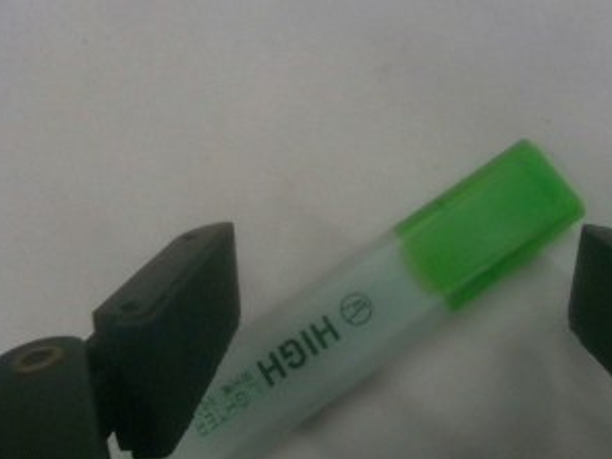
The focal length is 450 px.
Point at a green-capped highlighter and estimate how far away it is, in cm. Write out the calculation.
Location: (303, 354)
Edges: (333, 272), (391, 355)
Span in the image = √((391 − 333)² + (355 − 272)²) = 101 px
True span ≈ 2.2 cm
Depth = focal length × true span ÷ span in the image = 450 × 2.2 ÷ 101 = 9.8 cm
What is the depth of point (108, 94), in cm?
13.4
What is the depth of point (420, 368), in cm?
11.1
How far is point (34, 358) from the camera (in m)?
0.058
